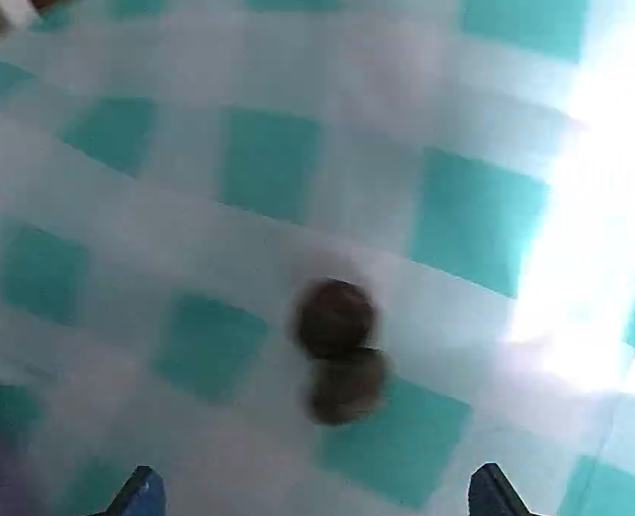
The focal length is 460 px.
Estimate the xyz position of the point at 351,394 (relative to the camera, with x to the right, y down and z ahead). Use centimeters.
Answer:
(1.6, 6.3, 20.7)

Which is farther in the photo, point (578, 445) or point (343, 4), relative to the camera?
point (343, 4)

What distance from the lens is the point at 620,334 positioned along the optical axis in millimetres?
184

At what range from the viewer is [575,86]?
17.6 centimetres

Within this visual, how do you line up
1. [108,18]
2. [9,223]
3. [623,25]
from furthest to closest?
[108,18] > [9,223] > [623,25]

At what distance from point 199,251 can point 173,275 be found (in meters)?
0.022

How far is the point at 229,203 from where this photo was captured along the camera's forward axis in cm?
26.7

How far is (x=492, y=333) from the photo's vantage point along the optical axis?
21.3cm

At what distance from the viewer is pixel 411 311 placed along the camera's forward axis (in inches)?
9.02

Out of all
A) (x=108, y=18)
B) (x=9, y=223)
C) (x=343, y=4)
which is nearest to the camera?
(x=343, y=4)

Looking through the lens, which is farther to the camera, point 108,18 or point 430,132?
point 108,18

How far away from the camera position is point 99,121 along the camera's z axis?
0.293 meters

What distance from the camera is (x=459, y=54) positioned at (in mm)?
196

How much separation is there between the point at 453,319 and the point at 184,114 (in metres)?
0.195

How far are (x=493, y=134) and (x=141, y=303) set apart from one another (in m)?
0.218

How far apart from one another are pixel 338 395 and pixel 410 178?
109mm

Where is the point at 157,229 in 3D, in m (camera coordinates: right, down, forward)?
(-0.099, -0.020, 0.275)

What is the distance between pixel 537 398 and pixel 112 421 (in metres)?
0.240

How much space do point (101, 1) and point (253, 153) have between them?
0.186 m

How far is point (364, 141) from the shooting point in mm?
225

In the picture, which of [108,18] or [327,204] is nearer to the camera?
[327,204]

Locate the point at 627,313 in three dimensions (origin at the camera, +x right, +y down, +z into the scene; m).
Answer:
(0.146, 0.019, 0.182)

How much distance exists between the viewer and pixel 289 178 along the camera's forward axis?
248 mm
